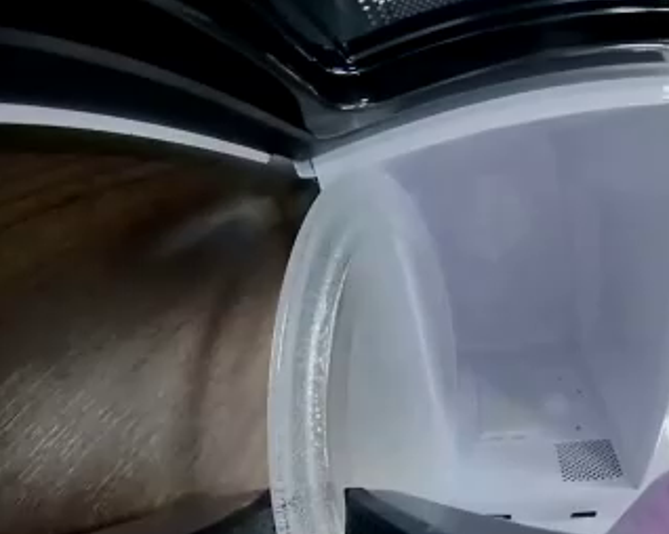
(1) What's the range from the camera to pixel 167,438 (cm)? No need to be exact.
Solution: Somewhere near 8cm.
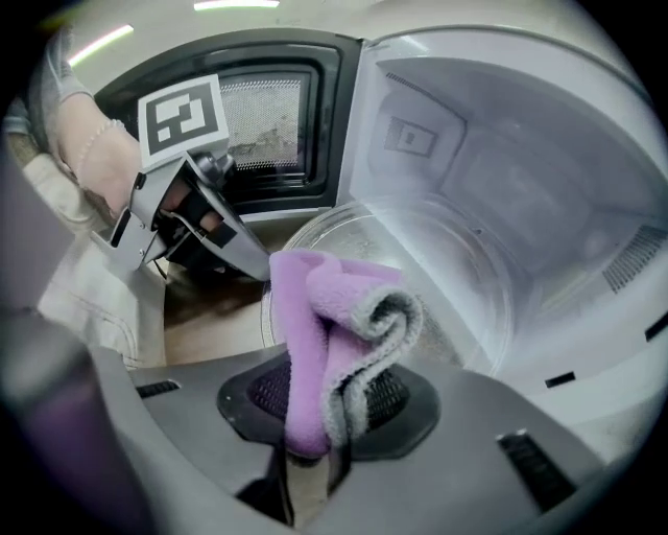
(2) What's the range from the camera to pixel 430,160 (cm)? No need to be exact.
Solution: Somewhere near 27cm.
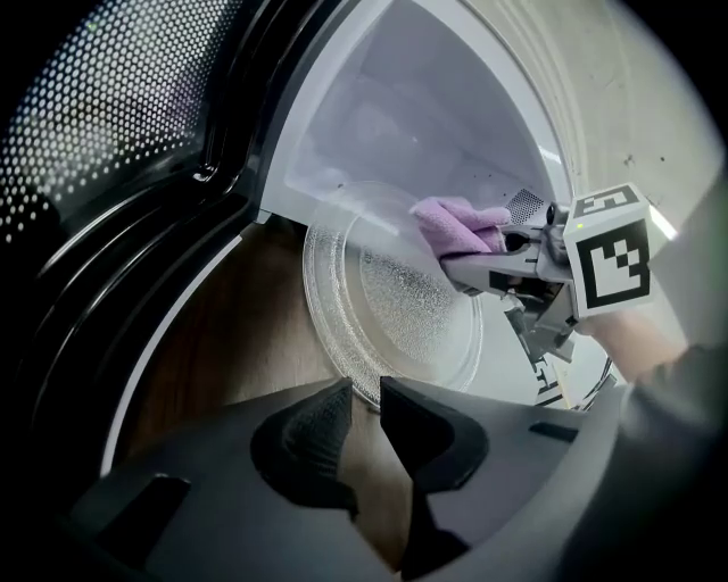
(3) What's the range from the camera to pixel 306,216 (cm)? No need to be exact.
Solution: Somewhere near 15cm.
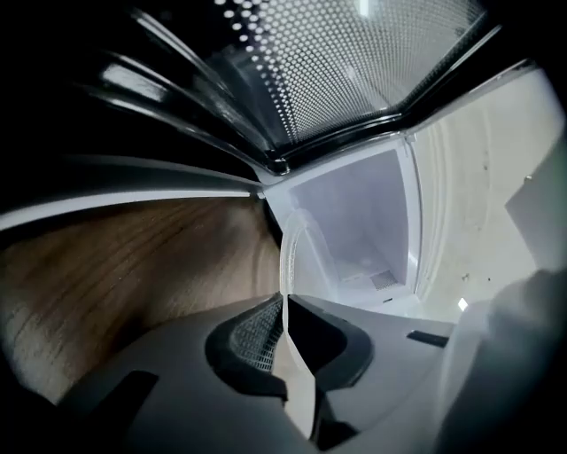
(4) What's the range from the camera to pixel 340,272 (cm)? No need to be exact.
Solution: Somewhere near 36cm.
